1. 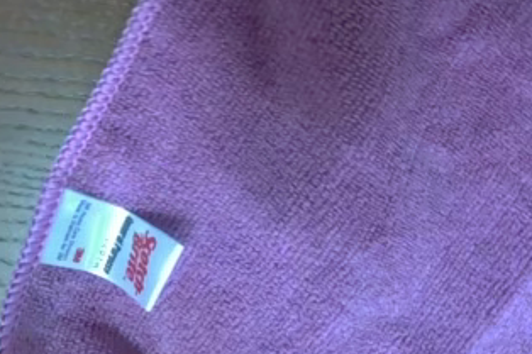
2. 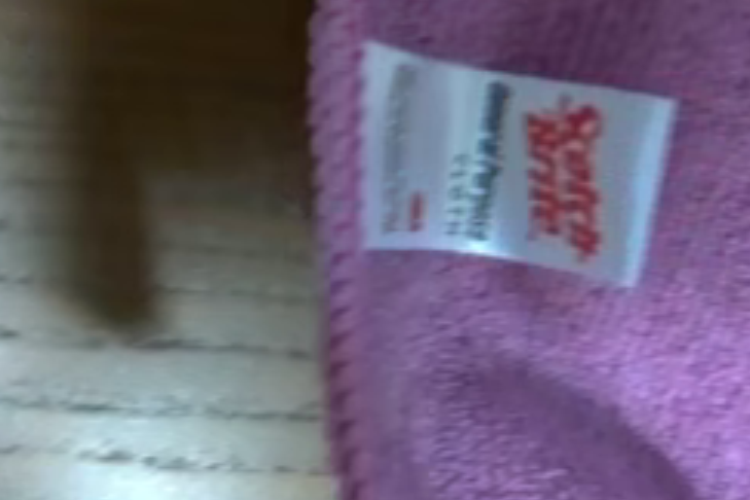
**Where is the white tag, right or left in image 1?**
left

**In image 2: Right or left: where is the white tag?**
right

